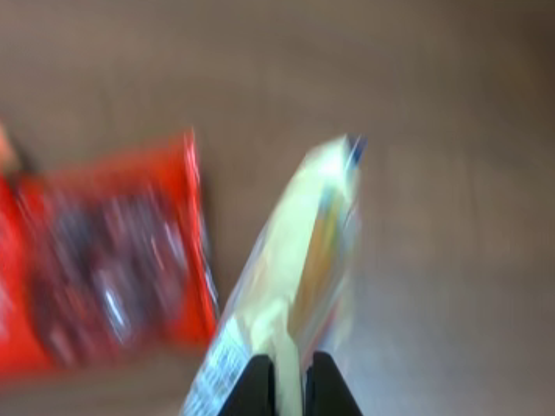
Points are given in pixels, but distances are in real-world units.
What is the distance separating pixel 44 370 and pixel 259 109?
0.690 feet

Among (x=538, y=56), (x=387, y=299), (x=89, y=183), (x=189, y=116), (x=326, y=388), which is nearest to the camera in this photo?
(x=326, y=388)

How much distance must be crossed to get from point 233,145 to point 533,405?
316mm

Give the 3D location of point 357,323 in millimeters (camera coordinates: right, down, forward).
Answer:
(55, 78, 342)

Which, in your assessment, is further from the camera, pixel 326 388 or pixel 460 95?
pixel 460 95

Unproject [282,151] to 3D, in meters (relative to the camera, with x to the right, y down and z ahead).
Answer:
(0.004, -0.040, 0.358)

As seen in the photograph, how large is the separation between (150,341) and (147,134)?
0.129 meters

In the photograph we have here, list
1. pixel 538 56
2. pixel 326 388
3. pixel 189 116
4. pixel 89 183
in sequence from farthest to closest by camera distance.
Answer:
pixel 538 56 > pixel 189 116 > pixel 89 183 > pixel 326 388

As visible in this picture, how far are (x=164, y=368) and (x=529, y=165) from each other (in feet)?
1.347

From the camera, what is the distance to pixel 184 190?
28.4 cm

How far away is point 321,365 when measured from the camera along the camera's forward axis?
87 millimetres

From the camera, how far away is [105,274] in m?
0.242

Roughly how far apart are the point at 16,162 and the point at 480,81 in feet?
1.418

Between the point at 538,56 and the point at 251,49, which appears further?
the point at 538,56

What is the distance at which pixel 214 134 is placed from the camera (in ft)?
1.099

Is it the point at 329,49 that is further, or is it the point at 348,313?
the point at 329,49

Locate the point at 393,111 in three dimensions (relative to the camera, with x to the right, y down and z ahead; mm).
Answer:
(99, -82, 427)

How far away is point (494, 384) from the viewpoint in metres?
0.386

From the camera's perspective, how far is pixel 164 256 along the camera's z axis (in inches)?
10.31

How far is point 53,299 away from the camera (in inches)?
9.03

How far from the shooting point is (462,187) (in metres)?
0.440

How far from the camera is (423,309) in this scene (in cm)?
37.4

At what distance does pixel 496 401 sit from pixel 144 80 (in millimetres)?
346
